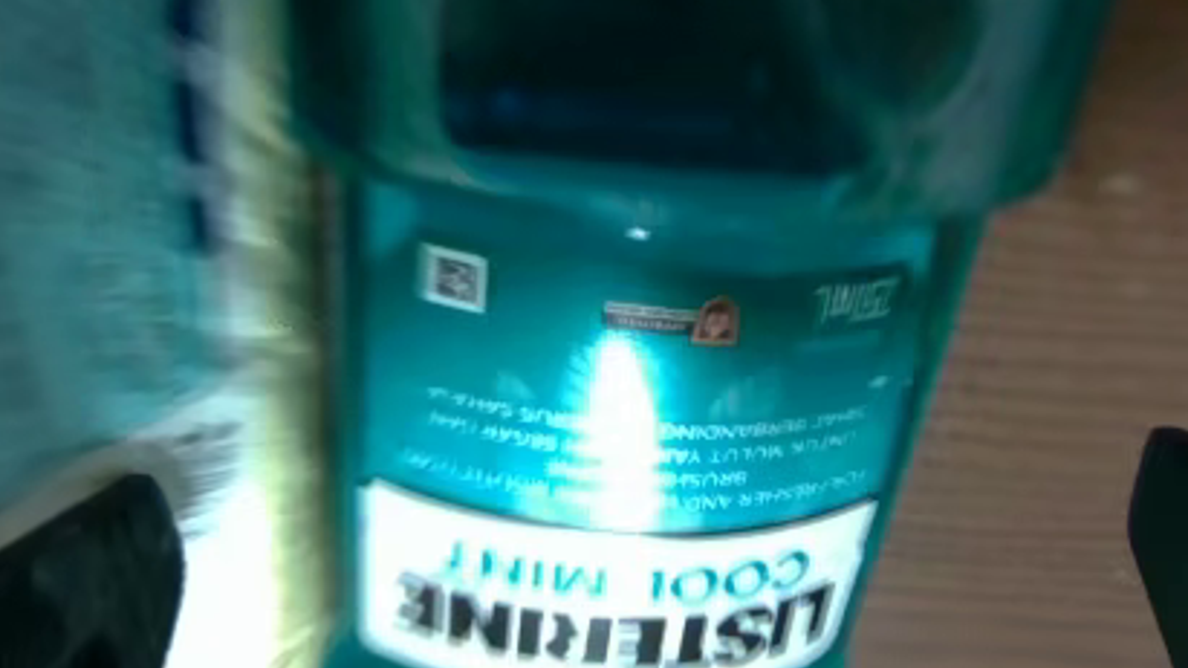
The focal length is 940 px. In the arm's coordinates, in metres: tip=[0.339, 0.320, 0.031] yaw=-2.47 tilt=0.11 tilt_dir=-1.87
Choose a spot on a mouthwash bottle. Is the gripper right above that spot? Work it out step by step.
Mouthwash bottle: at (637, 348)
Going straight down, the gripper lands at: (623, 524)
Error right in the picture ~ 0.001 m
Error up in the picture ~ 0.022 m
Picture right, in the arm's axes = (cos(yaw), sin(yaw)) = (cos(-2.47), sin(-2.47)) = (-0.783, -0.622)
Picture up, in the arm's axes = (-sin(yaw), cos(yaw)) = (0.622, -0.783)
Move = error right * picture right + error up * picture up = 0.001 * (-0.783, -0.622) + 0.022 * (0.622, -0.783) = (0.013, -0.018) m
Target = tip + move = (0.339, 0.320) + (0.013, -0.018) = (0.352, 0.302) m
Length of the move = sqrt(0.013**2 + (-0.018)**2) = 0.022 m
Lined up (within 0.02 m)? 0.022 >= 0.02, so no
